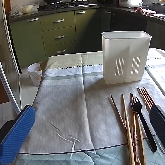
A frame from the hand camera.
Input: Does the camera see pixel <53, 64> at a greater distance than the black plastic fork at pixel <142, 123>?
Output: Yes.
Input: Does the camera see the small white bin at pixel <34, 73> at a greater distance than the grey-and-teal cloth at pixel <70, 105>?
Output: Yes.
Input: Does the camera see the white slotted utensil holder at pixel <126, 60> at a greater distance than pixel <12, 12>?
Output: No.
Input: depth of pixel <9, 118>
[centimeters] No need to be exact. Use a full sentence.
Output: From where the picture was taken, pixel <9, 118> is about 122 centimeters away.
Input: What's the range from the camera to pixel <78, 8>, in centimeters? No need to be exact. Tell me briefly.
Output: Looking through the camera, pixel <78, 8> is about 166 centimeters away.
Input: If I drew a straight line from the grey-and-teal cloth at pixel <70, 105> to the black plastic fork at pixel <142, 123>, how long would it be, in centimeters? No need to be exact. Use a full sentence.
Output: Measured in 3D, the distance from the grey-and-teal cloth at pixel <70, 105> to the black plastic fork at pixel <142, 123> is 20 centimeters.
